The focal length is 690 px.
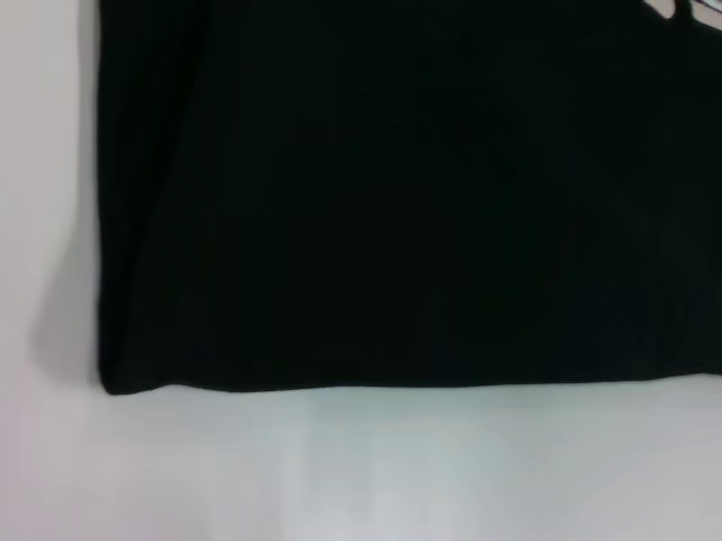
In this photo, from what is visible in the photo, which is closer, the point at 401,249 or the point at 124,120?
the point at 124,120

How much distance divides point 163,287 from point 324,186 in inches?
2.84

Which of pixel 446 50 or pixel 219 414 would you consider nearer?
pixel 219 414

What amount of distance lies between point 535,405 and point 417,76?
5.71 inches

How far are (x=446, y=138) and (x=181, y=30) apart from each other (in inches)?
4.65

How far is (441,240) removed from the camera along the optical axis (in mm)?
273

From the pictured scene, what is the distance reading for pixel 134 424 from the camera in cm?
19.2

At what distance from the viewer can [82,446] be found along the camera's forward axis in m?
0.183

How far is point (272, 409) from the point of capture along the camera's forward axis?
21.7 cm

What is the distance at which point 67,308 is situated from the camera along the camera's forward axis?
0.188 meters

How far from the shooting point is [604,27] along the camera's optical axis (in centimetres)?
37.6

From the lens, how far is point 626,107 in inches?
14.72

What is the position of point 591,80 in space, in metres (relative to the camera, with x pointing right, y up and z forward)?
(0.124, 0.101, 0.361)

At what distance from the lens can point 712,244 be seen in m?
0.387

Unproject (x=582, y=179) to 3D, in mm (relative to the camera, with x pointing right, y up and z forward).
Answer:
(111, 46, 335)

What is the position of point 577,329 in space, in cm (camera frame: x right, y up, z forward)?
(10.0, -2.5, 30.9)

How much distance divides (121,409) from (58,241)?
0.162 feet

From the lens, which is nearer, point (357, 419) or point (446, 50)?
point (357, 419)

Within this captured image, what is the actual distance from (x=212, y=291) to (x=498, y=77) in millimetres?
177

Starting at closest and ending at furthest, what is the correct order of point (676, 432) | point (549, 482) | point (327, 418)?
1. point (327, 418)
2. point (549, 482)
3. point (676, 432)

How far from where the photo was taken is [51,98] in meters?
0.196

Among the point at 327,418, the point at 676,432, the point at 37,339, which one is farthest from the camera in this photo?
the point at 676,432

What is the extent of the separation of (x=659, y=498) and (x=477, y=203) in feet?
0.550
